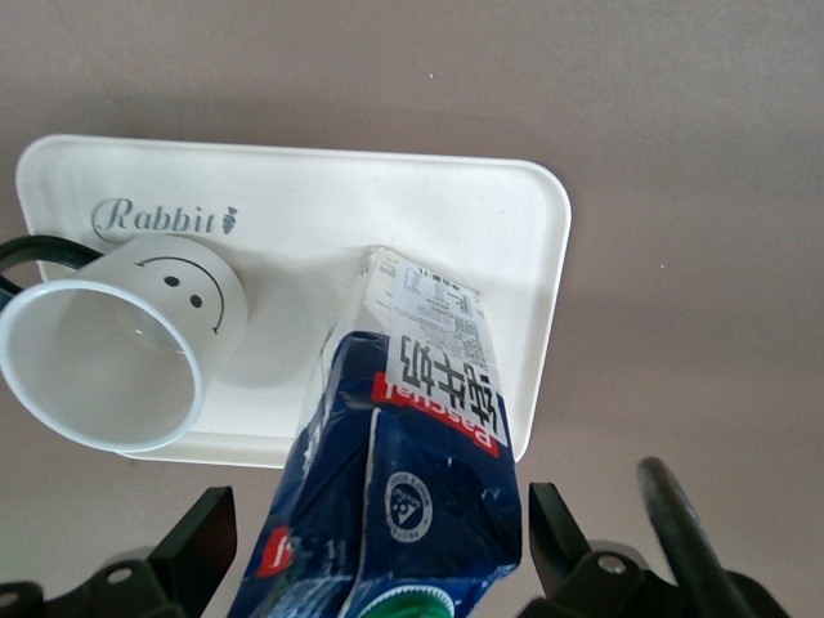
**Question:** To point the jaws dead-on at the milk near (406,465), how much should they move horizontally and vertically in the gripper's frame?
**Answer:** 8mm to the right, 18mm up.

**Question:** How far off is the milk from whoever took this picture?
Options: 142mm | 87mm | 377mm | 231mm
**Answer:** 142mm

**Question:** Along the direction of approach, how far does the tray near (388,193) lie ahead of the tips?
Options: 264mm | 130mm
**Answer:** 130mm

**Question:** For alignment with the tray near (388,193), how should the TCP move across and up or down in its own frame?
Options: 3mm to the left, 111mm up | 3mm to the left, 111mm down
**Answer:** 3mm to the left, 111mm up

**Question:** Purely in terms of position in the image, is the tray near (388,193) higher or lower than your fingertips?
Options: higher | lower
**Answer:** higher

